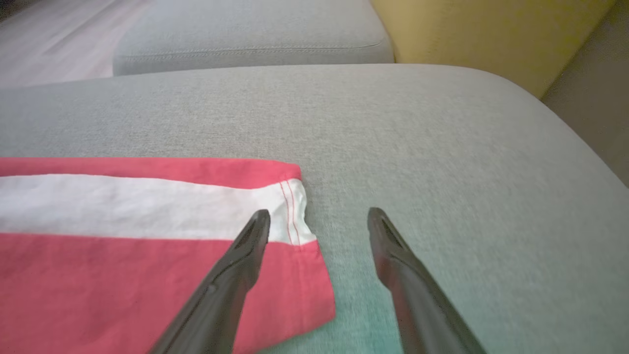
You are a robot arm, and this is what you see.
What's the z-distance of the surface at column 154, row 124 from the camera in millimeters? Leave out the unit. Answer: 216
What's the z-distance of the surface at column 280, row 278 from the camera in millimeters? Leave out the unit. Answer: 134
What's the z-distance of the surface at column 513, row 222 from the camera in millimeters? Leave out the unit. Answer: 166
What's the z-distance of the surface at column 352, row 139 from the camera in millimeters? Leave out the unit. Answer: 209
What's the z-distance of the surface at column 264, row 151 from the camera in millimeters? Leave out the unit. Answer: 197
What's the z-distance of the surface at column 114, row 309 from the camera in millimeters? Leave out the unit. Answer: 120
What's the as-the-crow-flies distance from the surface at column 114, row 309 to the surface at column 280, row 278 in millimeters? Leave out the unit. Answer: 86
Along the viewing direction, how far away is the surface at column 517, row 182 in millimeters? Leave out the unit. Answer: 189
